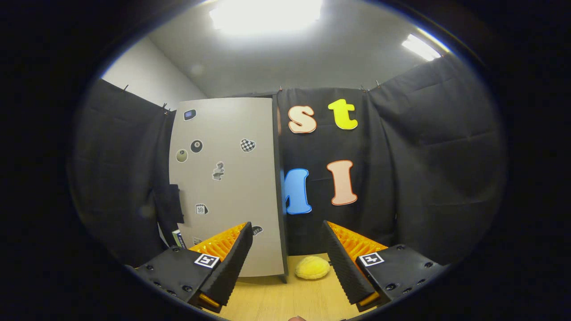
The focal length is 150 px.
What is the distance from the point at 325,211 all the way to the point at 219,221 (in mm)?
636

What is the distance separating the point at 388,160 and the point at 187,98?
2680 mm

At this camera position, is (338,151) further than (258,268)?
Yes

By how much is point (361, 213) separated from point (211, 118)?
933 millimetres

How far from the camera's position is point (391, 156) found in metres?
0.72

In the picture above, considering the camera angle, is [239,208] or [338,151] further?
[338,151]

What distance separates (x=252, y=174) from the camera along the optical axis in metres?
0.39

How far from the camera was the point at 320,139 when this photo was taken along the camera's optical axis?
2.924 feet

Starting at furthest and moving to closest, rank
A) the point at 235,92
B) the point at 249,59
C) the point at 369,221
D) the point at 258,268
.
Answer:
the point at 235,92 → the point at 249,59 → the point at 369,221 → the point at 258,268

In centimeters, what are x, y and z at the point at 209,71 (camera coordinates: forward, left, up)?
(149.9, 122.6, 167.2)

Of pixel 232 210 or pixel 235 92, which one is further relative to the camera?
pixel 235 92

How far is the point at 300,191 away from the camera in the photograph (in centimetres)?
85.0

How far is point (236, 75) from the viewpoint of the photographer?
1705 mm

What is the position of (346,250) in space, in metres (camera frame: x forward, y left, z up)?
(0.087, -0.043, -0.073)

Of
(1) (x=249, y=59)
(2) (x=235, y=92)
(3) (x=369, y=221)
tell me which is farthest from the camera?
(2) (x=235, y=92)

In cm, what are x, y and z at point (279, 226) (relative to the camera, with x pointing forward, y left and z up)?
(36.7, 2.6, -18.9)

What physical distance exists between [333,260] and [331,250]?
0.01 metres

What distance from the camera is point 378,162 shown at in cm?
75.4

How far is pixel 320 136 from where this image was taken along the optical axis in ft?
2.93

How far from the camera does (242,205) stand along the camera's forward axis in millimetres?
376

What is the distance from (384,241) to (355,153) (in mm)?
683

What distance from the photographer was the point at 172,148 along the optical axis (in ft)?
1.29

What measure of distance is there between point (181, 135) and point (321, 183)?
2.505 ft
